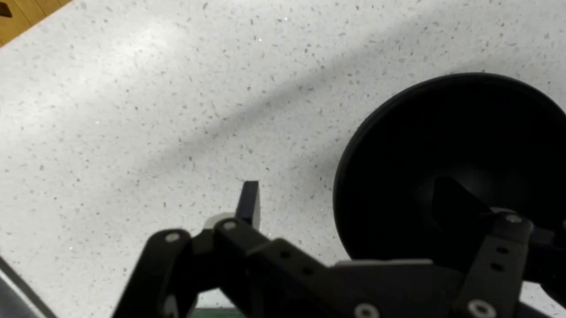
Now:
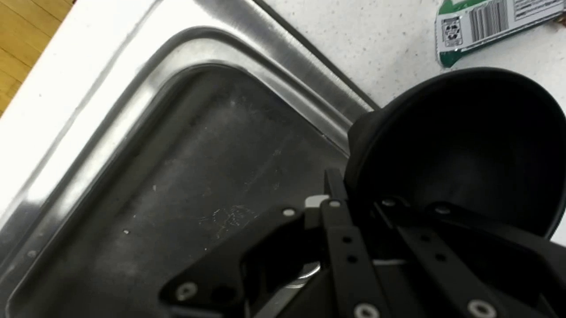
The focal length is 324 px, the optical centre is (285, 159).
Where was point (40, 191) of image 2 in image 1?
out of view
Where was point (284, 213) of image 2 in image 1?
on the gripper
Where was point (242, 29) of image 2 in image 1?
out of view
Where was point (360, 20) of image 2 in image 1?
[70, 266]
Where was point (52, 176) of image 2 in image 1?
out of view
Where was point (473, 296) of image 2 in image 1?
on the gripper
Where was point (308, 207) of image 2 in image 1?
on the gripper
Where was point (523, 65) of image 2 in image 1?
out of view
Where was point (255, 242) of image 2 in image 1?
on the gripper
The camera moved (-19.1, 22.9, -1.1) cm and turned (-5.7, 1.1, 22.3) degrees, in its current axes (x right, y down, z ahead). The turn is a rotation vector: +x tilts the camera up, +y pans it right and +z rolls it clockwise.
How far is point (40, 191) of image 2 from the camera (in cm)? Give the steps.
Match in image 1: out of view, so can't triangulate
Depth ≈ 27.6 cm
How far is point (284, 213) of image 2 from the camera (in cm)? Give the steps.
Match in image 1: it moves with the camera, so can't triangulate
Depth ≈ 12.0 cm
